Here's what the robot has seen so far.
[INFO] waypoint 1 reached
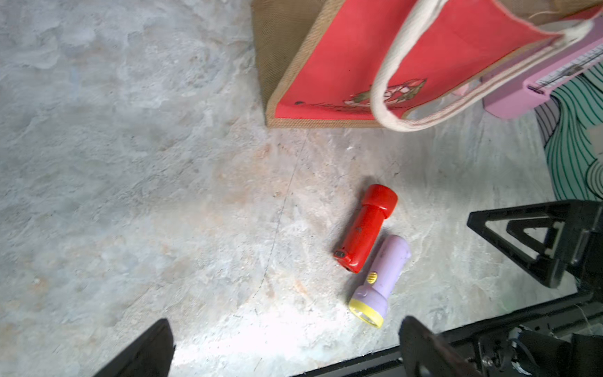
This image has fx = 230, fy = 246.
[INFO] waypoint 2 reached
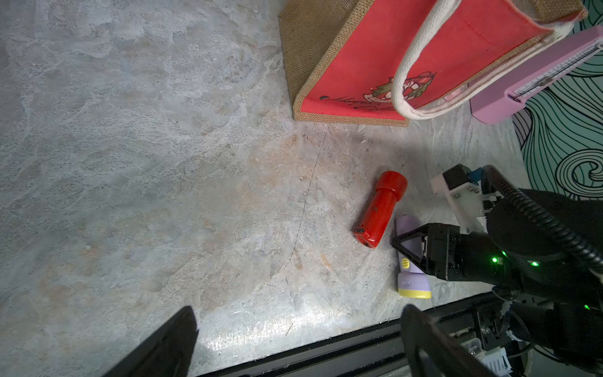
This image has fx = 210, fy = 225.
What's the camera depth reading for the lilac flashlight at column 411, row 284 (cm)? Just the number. 32.1
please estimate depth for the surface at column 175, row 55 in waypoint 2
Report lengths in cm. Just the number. 29.3
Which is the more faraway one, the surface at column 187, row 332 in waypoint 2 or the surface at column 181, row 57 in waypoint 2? surface at column 181, row 57 in waypoint 2
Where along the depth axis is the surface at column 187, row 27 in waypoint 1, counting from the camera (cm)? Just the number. 31.3
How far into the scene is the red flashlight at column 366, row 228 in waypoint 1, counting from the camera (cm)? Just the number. 32.5
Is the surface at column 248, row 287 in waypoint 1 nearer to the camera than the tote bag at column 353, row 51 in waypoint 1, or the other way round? tote bag at column 353, row 51 in waypoint 1
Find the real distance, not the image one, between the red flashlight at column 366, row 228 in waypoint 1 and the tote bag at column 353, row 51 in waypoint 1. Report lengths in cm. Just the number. 20.2
